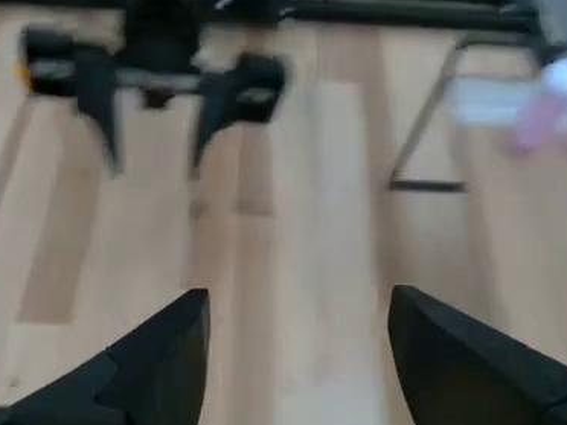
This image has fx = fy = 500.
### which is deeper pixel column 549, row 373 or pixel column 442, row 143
Pixel column 442, row 143.

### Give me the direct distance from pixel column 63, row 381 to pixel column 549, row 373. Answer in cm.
~6.5 centimetres.

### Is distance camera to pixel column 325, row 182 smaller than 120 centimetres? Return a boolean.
True

